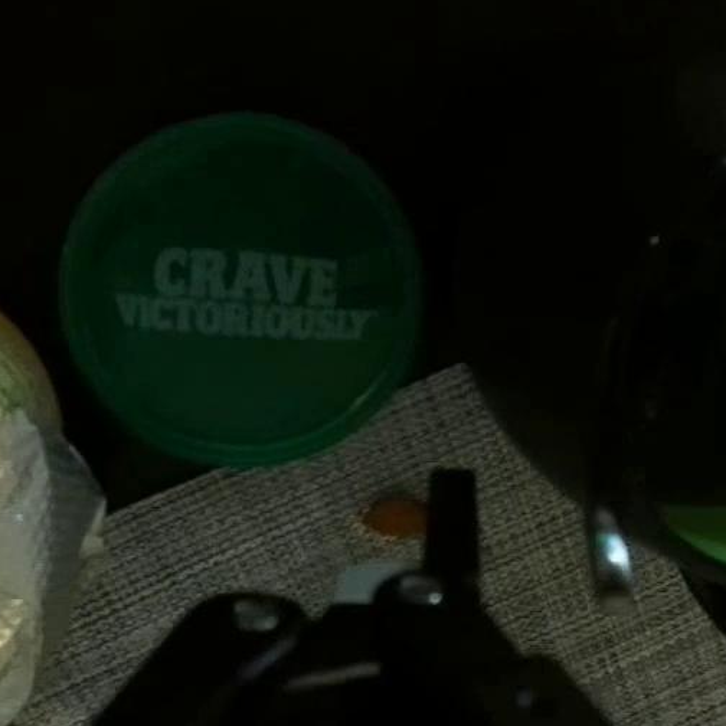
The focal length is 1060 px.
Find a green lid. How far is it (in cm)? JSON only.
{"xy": [244, 291], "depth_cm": 25.4}
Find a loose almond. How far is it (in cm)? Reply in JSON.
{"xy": [395, 516], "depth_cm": 28.6}
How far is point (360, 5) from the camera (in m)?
0.243
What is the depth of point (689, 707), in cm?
33.8
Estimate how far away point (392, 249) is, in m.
0.257
